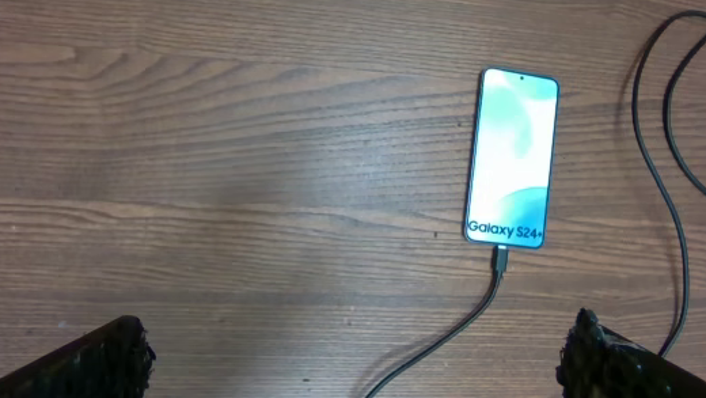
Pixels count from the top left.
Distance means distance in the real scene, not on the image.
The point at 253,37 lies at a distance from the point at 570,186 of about 319 millimetres.
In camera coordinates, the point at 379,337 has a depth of 384 millimetres.
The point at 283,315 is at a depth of 374 millimetres.
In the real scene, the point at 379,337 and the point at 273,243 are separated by 122 millimetres, point to point.
